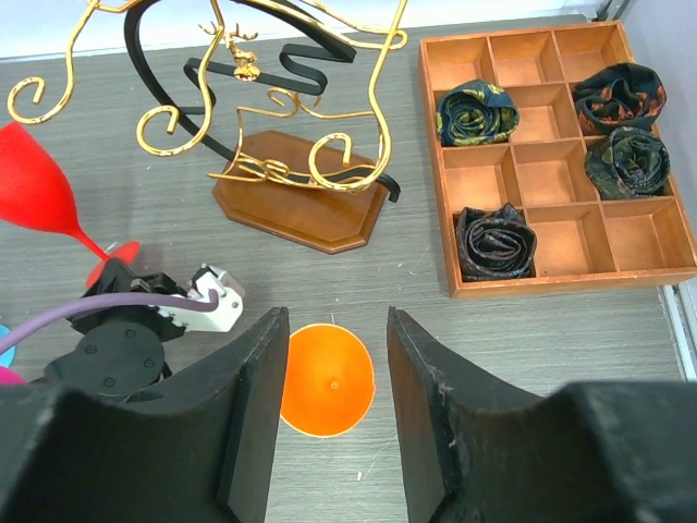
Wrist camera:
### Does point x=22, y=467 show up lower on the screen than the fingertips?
yes

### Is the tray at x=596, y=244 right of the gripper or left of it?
right

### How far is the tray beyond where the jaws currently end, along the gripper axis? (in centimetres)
24.8

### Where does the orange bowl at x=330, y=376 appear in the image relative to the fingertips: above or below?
below

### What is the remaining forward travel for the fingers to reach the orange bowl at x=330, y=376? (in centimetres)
10.6

